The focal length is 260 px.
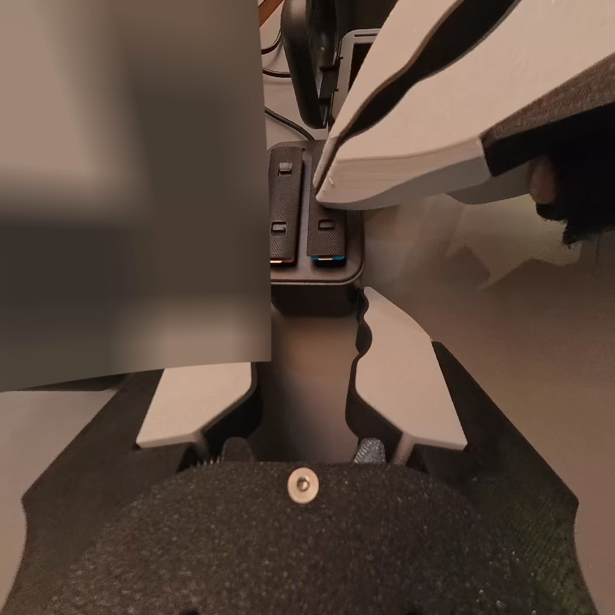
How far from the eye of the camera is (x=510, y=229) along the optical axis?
15.2cm

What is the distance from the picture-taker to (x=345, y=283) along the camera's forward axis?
0.10 m

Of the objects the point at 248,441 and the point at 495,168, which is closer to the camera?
the point at 495,168

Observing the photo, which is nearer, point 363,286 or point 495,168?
point 495,168

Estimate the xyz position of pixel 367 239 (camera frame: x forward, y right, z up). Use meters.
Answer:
(0.160, 0.038, 0.042)

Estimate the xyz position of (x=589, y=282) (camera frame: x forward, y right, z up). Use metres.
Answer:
(0.138, 0.151, 0.013)

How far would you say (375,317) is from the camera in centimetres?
10.3

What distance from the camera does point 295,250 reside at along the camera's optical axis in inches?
4.00

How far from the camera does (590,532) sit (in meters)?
0.11

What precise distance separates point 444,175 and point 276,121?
0.18 meters

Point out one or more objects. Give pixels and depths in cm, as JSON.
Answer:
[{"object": "black charger", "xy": [313, 296], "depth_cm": 11.3}]

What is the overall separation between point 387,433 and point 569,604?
0.116ft

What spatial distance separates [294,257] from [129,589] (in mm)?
92

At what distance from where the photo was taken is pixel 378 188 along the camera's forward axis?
0.08m

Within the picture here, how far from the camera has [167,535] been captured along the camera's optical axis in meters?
0.04

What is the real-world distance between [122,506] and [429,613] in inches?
2.11

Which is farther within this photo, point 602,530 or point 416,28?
point 602,530

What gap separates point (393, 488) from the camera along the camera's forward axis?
0.160 ft
